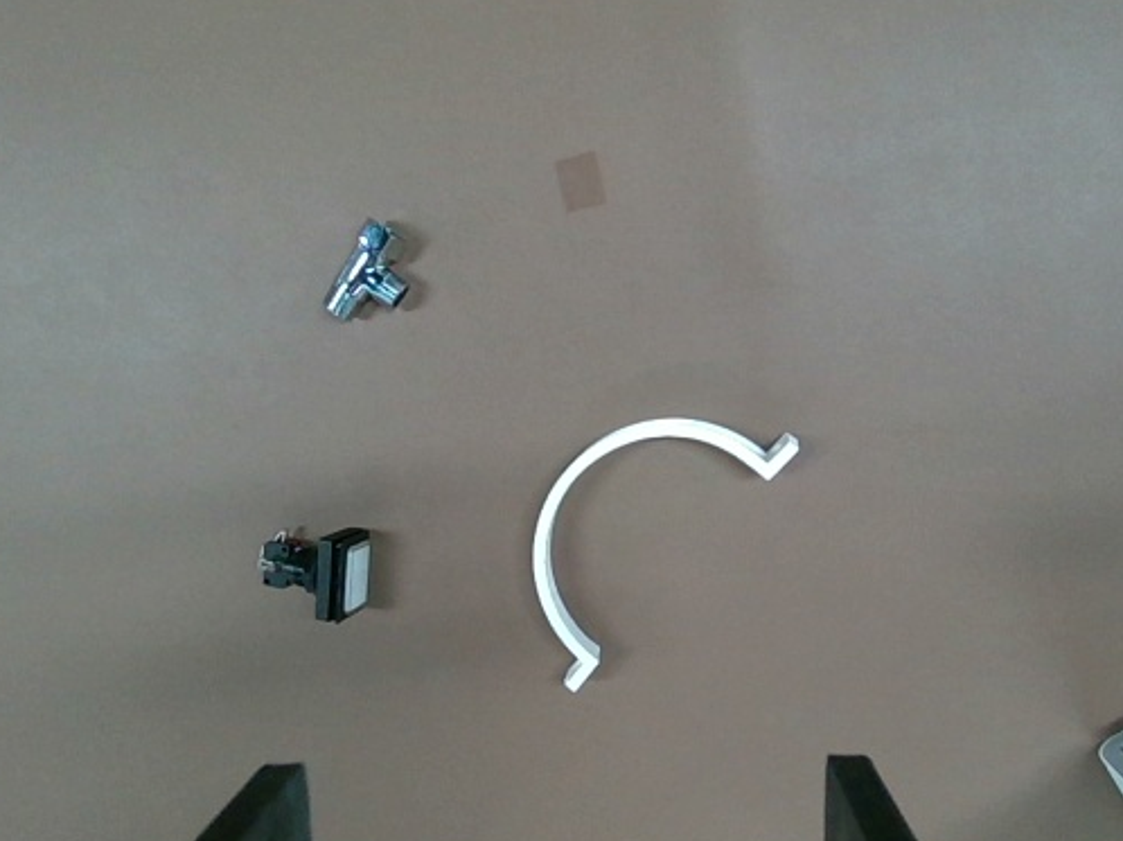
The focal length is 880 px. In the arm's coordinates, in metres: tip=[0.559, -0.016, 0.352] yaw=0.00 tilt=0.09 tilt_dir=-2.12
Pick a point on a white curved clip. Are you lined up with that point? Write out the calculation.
White curved clip: at (763, 461)
Going straight down, the gripper lands at: (637, 454)
Error right in the picture ≈ 0.072 m
Error up in the picture ≈ -0.001 m
Picture right, in the arm's axes = (cos(yaw), sin(yaw)) = (cos(0.00), sin(0.00)) = (1.000, 0.000)
Picture up, in the arm's axes = (-sin(yaw), cos(yaw)) = (0.000, 1.000)
Move = error right × picture right + error up × picture up = 0.072 × (1.000, 0.000) + (-0.001) × (0.000, 1.000) = (0.072, -0.001) m
New position = tip + move = (0.559, -0.016) + (0.072, -0.001) = (0.631, -0.017) m
Length of the move = √(0.072² + (-0.001)²) = 0.072 m
Lined up (within 0.02 m)? 0.072 ≥ 0.02, so no
